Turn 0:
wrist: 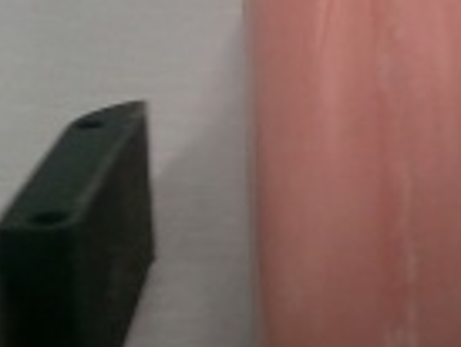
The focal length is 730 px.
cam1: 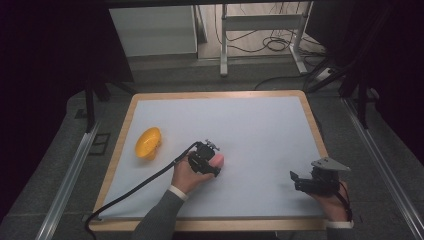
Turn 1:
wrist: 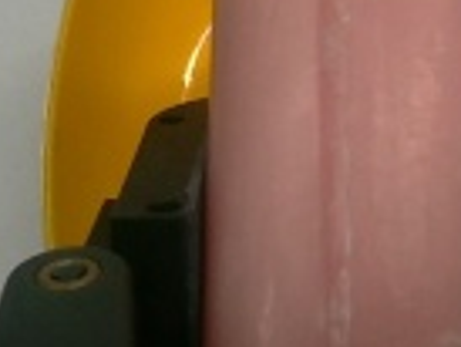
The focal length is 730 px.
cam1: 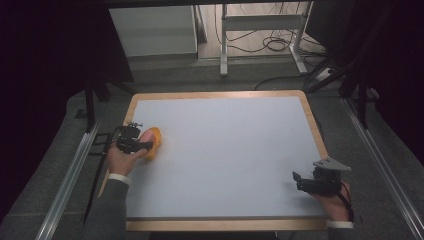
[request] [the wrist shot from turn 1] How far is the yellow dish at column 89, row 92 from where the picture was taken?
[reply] 0.110 m.
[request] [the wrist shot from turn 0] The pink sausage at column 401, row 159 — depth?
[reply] 0.068 m.
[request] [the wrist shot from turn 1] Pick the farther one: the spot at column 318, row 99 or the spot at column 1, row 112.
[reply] The spot at column 1, row 112.
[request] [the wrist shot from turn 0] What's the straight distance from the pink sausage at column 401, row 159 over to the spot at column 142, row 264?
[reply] 0.050 m.
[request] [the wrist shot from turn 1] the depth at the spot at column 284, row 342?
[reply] 0.061 m.
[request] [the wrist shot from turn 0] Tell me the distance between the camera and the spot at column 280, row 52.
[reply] 0.074 m.
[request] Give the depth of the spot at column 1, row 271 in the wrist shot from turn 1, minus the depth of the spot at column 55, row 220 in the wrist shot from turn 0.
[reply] 0.076 m.
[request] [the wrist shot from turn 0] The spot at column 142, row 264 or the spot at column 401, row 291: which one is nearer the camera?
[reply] The spot at column 401, row 291.
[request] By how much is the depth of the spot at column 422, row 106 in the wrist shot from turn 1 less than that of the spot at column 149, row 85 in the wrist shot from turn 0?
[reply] 0.061 m.
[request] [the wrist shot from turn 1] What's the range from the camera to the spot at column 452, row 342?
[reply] 0.060 m.
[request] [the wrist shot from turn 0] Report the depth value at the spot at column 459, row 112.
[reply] 0.068 m.
